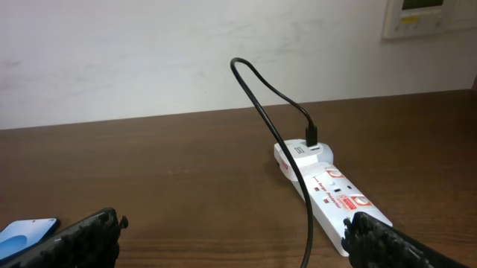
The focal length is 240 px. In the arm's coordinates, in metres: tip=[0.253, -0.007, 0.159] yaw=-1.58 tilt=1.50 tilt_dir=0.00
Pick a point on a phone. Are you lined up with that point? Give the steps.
Phone: at (25, 231)
Spot straight below the gripper: below the image
Error right in the image ≈ -0.300 m
Error up in the image ≈ 0.147 m
Image right, in the arm's axes = (cos(yaw), sin(yaw)) = (cos(-1.58), sin(-1.58)) = (-0.009, -1.000)
Image up, in the arm's axes = (-sin(yaw), cos(yaw)) = (1.000, -0.009)
Move = error right · image right + error up · image up = -0.300 · (-0.009, -1.000) + 0.147 · (1.000, -0.009) = (0.150, 0.299) m
New position = tip + move = (0.253, -0.007) + (0.150, 0.299) = (0.403, 0.292) m
Distance to move = √(0.150² + 0.299²) = 0.335 m
Lined up (within 0.02 m)? 0.335 ≥ 0.02, so no
